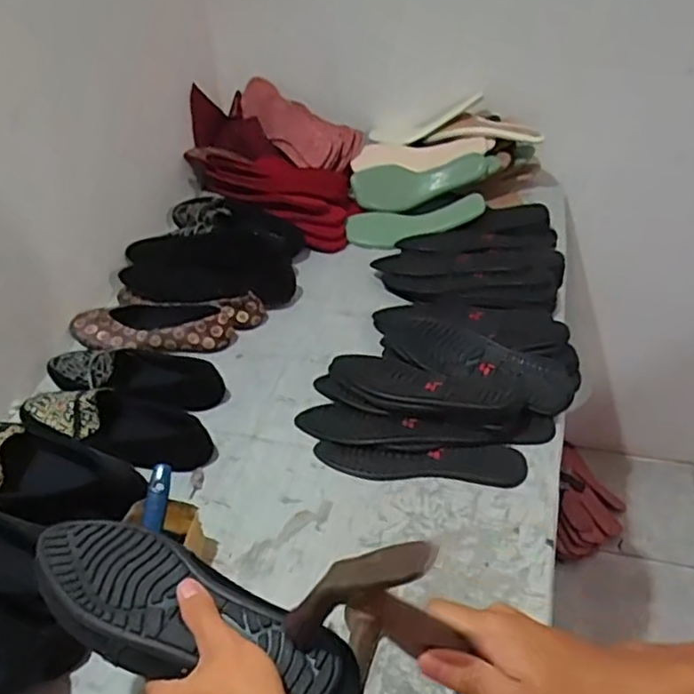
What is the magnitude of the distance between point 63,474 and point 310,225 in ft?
1.957

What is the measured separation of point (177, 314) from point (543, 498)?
22.00 inches

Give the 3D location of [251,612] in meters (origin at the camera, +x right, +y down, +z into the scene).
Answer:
(-0.063, 0.177, 0.436)

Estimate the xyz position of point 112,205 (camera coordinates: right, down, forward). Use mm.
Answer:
(-379, -228, 1091)

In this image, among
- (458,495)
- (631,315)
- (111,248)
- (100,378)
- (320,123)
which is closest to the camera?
(458,495)

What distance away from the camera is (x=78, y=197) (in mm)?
1009

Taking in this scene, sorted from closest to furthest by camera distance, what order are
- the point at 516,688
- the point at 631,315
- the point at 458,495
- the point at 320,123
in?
the point at 516,688
the point at 458,495
the point at 320,123
the point at 631,315

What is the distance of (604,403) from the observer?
1.700 meters

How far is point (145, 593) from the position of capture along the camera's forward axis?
442 millimetres

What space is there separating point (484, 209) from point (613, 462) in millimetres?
960

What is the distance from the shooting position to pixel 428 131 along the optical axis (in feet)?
4.066

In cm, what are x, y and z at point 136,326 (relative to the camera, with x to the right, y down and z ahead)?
(-29.9, -2.9, 95.0)

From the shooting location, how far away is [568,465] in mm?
1656

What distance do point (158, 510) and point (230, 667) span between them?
301mm

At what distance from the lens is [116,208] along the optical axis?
1.097 metres

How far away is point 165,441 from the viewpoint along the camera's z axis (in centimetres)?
81.0

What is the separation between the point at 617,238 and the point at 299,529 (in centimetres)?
106.4

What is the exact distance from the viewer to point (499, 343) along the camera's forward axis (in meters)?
0.871

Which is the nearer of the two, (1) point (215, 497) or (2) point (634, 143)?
(1) point (215, 497)

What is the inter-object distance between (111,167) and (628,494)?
1.389 metres

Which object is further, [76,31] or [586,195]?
[586,195]

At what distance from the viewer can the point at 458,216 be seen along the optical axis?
1148mm

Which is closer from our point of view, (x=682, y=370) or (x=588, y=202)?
(x=588, y=202)
